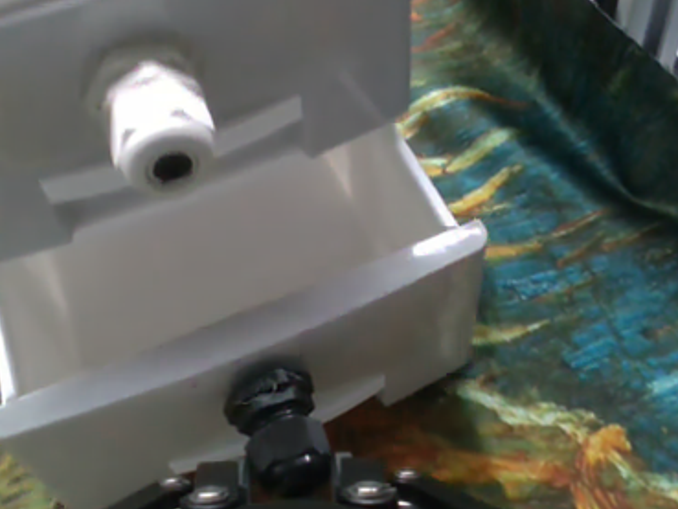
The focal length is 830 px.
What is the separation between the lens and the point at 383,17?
257 mm

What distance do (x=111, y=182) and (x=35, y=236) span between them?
0.03 metres

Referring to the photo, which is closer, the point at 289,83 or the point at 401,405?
the point at 289,83

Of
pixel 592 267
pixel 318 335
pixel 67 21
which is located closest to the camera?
pixel 67 21

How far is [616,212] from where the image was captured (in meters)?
0.40

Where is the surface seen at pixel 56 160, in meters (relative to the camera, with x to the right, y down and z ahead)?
(-0.084, -0.027, 0.240)

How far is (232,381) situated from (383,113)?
0.11 m

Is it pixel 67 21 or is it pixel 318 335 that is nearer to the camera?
pixel 67 21

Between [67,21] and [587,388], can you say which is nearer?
[67,21]

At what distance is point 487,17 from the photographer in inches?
18.35

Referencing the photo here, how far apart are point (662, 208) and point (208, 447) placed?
24.6 cm

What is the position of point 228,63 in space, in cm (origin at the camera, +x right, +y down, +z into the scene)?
(-3.3, -5.5, 23.9)

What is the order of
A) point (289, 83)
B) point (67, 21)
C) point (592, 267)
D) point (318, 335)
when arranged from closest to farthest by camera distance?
point (67, 21)
point (318, 335)
point (289, 83)
point (592, 267)

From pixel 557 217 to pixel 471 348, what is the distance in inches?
3.52

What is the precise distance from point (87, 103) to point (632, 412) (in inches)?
9.56

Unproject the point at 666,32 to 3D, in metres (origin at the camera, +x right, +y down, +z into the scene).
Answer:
(0.140, -0.095, 0.368)

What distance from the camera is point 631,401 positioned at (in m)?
0.34

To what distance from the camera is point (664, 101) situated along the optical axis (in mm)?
373

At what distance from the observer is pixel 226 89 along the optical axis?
0.807 ft

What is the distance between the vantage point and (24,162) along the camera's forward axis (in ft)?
0.78

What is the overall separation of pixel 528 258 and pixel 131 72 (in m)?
0.23

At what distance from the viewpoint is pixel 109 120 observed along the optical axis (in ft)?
0.72

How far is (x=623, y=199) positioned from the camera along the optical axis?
398 mm
